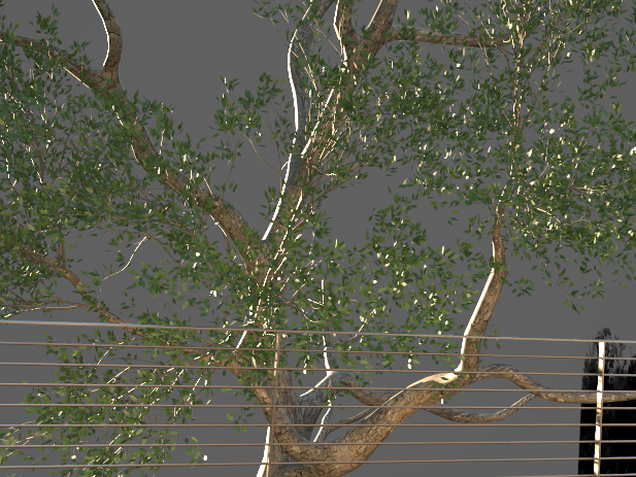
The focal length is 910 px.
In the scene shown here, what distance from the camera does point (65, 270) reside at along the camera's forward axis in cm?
991

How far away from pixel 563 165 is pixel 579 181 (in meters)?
1.25

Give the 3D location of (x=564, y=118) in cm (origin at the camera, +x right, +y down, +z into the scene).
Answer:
(194, -94, 697)

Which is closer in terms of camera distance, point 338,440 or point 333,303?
point 333,303

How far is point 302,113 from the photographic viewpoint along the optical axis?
1326cm

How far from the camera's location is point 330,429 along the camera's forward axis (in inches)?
668

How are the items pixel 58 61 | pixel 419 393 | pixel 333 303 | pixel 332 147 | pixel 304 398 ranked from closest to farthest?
pixel 333 303 < pixel 332 147 < pixel 58 61 < pixel 419 393 < pixel 304 398

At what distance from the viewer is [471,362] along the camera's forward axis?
1016cm

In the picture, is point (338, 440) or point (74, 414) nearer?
point (74, 414)

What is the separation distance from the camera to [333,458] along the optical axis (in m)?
11.2

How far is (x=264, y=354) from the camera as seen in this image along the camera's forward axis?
6.88m

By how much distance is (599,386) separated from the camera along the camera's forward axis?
4.55 m

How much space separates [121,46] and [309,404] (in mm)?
5332

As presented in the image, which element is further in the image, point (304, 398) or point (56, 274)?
point (304, 398)

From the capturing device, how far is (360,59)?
1180cm

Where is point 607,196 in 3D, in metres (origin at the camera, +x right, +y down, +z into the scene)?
(2.31, -0.33, 7.09)

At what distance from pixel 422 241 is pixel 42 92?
3701 millimetres

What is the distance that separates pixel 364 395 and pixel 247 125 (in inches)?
281

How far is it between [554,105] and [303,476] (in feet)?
20.7

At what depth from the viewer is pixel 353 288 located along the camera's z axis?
274 inches

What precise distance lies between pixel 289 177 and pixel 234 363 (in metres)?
3.33

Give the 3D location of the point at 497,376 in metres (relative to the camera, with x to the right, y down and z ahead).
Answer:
(2.29, 1.76, 11.61)

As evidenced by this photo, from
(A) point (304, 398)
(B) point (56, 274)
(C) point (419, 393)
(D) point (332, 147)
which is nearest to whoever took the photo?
(D) point (332, 147)
